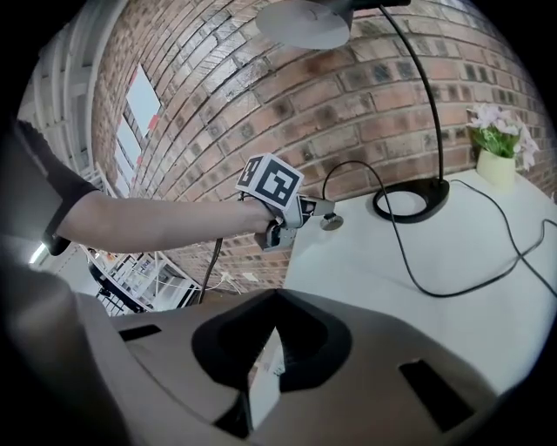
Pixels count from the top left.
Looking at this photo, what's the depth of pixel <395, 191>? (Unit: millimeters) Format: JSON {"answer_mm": 268}
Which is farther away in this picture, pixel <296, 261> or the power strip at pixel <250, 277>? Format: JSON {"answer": "power strip at pixel <250, 277>"}
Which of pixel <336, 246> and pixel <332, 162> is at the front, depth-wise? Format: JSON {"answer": "pixel <336, 246>"}
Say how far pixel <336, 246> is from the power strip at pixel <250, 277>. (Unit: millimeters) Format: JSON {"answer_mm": 738}
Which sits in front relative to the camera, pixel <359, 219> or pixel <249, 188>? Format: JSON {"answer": "pixel <249, 188>"}
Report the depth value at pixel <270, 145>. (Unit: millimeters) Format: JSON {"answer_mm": 319}
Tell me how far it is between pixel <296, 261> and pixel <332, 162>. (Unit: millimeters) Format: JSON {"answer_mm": 260}
